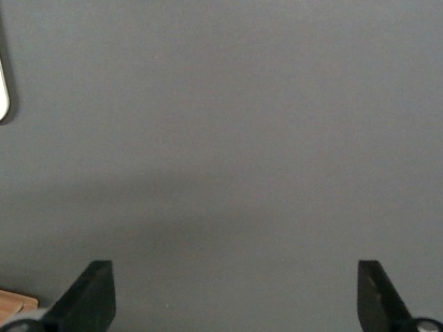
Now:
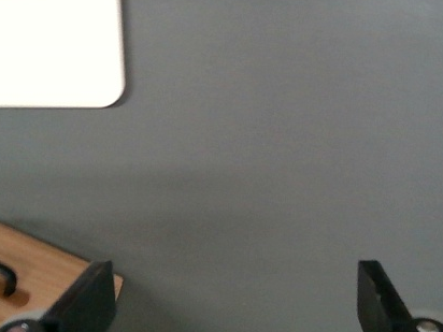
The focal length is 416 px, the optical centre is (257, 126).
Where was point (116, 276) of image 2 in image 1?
[31, 299]
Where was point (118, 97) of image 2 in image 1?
[6, 112]
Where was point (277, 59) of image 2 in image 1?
[166, 58]
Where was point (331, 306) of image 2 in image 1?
[254, 294]
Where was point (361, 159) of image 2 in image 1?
[262, 147]
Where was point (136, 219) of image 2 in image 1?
[43, 237]
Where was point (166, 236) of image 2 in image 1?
[78, 250]
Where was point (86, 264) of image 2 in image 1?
out of view
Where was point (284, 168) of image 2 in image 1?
[188, 165]
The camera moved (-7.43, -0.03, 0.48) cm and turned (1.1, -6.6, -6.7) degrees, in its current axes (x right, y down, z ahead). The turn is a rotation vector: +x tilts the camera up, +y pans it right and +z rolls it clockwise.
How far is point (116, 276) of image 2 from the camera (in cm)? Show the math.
Same point in image 1: (31, 299)
Lens distortion: small
With the camera's turn undone = (31, 299) rotated by (-1.1, 6.6, 6.7) degrees = (70, 275)
Parallax in x = 70 - 116 = -46 px
Pixels from centre = 70 - 257 = -187 px
Depth = (focal length · move right - pixels from centre · move ahead) / parallax = (416 · (-7.43) - (-187) · 0.48) / (-46) = (-3090.88 - (-89.76)) / (-46) = -3001.12 / (-46) = 65.2 cm
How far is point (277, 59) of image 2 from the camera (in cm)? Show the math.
Same point in image 1: (166, 58)
Lens distortion: small
With the camera's turn undone = (166, 58) rotated by (-1.1, 6.6, 6.7) degrees = (223, 60)
Parallax in x = 223 - 277 = -54 px
Pixels from centre = 223 - 257 = -34 px
Depth = (focal length · move right - pixels from centre · move ahead) / parallax = (416 · (-7.43) - (-34) · 0.48) / (-54) = (-3090.88 - (-16.32)) / (-54) = -3074.56 / (-54) = 56.9 cm
